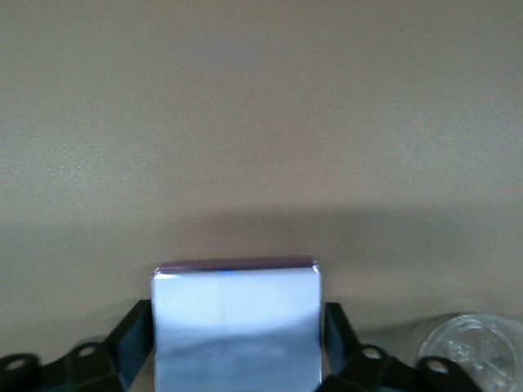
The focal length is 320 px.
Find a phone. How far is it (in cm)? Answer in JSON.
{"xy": [239, 326], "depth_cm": 13.8}
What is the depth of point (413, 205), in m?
0.17
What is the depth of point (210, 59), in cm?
15.7
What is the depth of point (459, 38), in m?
0.17
